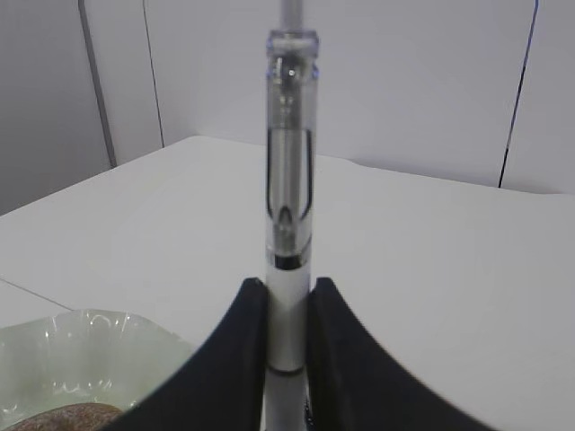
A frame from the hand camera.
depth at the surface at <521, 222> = 67.1 cm
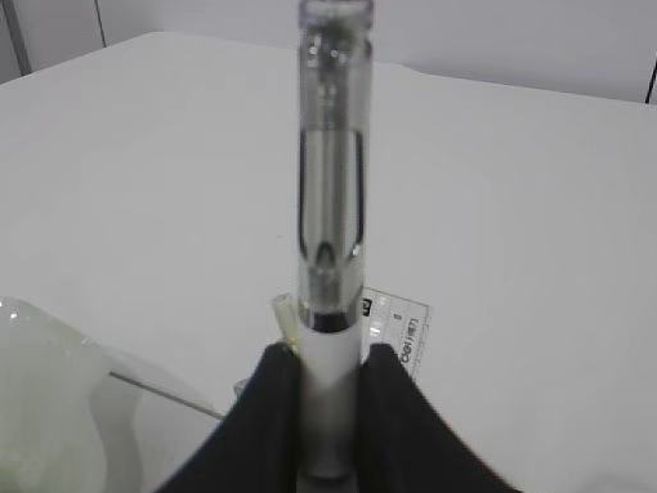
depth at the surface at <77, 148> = 60.7 cm
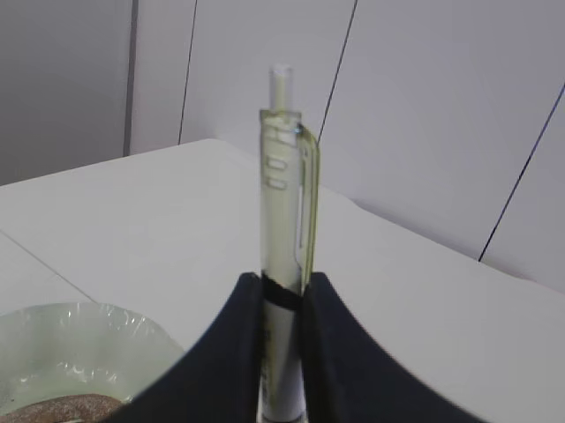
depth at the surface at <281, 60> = 98.7 cm
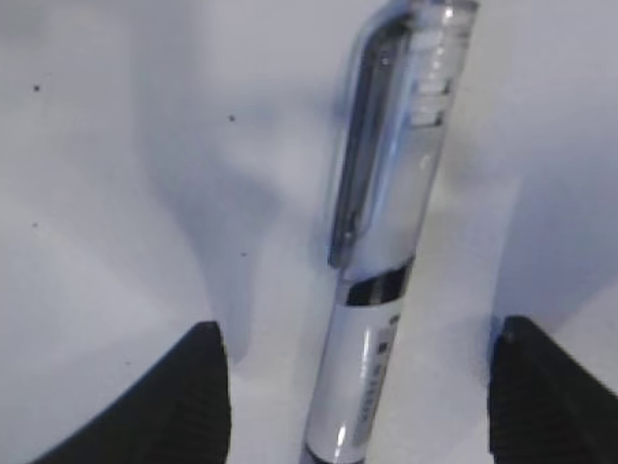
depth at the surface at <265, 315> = 12.9 cm
